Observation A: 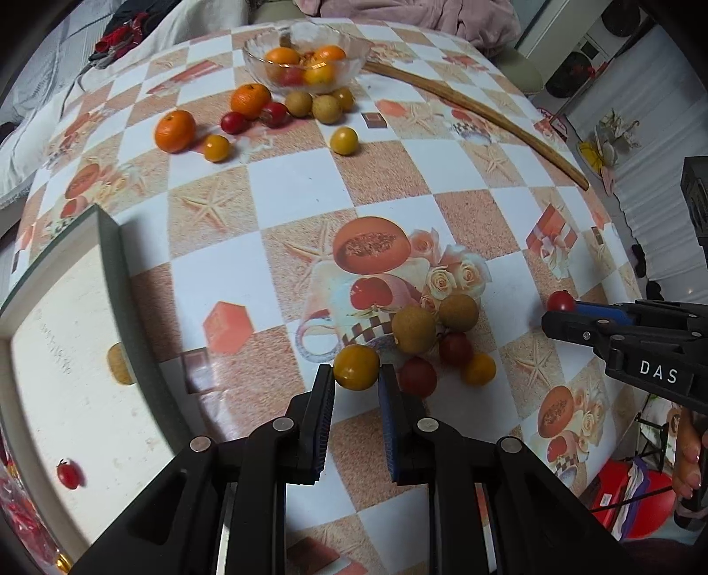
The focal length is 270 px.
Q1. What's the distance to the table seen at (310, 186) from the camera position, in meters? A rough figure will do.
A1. around 0.18m

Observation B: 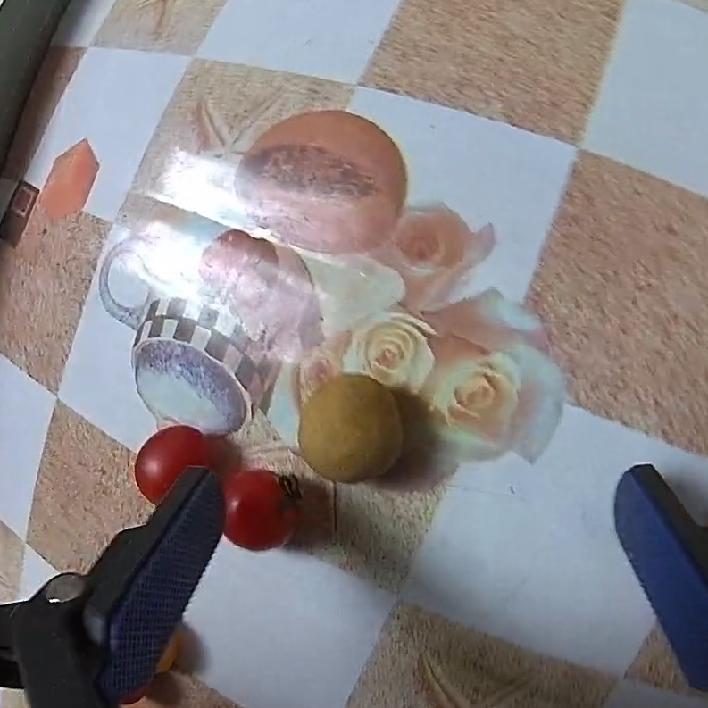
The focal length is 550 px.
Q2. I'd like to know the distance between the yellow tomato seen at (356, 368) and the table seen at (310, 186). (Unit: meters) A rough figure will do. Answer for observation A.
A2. around 0.14m

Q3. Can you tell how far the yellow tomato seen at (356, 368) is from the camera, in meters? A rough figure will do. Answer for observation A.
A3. around 0.11m

